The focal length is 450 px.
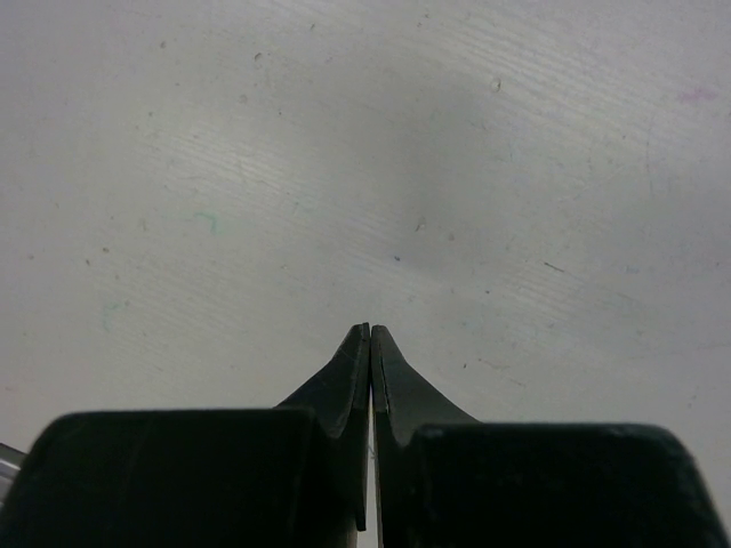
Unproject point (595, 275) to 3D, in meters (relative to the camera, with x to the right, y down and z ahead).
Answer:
(0.100, -0.002, 0.202)

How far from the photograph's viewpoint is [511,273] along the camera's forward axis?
0.209 m

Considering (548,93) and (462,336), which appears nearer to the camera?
(548,93)

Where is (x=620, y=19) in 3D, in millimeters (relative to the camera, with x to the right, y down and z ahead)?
(91, -97, 165)

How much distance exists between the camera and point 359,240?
0.705ft

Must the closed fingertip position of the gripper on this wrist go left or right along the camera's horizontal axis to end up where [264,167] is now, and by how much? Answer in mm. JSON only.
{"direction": "left", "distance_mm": 50}

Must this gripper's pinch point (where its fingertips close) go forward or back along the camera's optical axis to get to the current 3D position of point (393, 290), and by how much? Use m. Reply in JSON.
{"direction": "forward", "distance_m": 0.072}

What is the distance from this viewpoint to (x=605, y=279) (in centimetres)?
20.2

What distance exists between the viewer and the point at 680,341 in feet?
0.680

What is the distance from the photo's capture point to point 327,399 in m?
0.084

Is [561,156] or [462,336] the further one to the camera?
[462,336]

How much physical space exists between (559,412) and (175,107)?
241 mm

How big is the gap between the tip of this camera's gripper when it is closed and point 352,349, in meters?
0.034

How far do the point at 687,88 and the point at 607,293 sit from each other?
88mm

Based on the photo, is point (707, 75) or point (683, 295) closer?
point (707, 75)

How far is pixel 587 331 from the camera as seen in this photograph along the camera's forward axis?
0.213 meters

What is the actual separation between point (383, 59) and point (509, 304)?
0.123 m

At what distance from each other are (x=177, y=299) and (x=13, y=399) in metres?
0.163

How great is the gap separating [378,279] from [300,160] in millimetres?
67

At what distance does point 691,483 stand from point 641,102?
0.607 ft

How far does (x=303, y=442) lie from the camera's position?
36 millimetres

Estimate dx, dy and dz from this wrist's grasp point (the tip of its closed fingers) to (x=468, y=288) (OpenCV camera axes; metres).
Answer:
(0.046, -0.015, 0.065)

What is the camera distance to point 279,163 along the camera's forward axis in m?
0.207

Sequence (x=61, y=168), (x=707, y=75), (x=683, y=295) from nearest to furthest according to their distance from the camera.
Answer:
(x=707, y=75), (x=683, y=295), (x=61, y=168)

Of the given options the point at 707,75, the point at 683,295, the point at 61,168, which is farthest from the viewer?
the point at 61,168

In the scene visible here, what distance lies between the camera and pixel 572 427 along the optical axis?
0.034 meters

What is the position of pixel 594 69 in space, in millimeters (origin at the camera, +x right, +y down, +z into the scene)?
(85, -82, 172)
